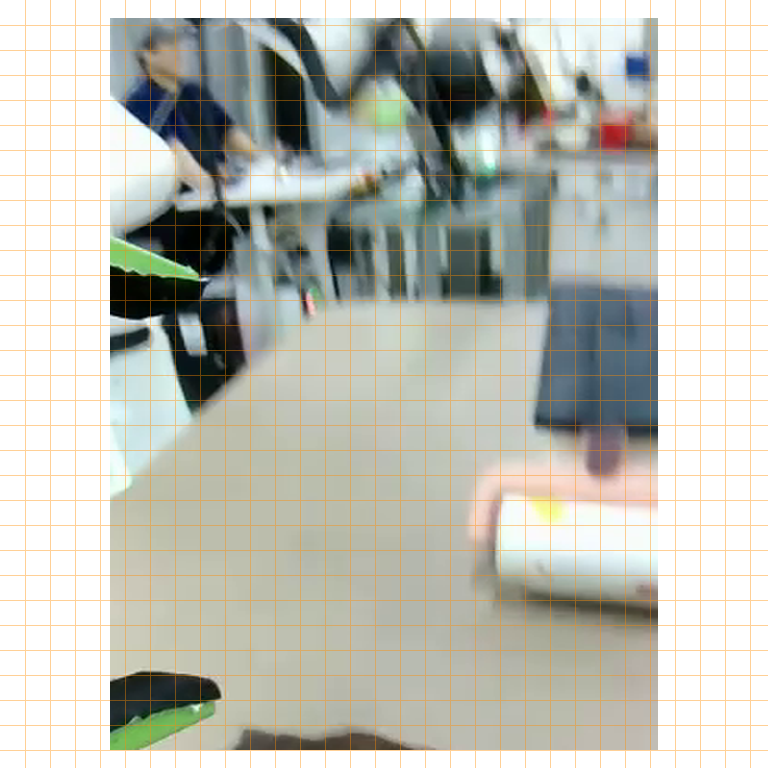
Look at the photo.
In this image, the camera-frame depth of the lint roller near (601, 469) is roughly 35.1 cm.
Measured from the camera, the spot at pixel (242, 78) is 483.7 cm away.
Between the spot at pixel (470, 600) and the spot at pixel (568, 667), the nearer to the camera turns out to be the spot at pixel (568, 667).
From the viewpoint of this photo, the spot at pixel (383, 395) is 60.5 cm away.
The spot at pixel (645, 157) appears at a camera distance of 187.2 cm.
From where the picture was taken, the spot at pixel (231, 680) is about 32.2 cm away.
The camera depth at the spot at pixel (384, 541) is 41.9 cm.
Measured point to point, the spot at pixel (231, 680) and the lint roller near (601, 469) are 22.7 cm apart.
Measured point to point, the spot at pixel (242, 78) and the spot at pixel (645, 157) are 389.3 cm apart.
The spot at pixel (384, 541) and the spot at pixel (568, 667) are 14.9 cm apart.
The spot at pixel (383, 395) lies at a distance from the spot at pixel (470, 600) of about 27.1 cm.
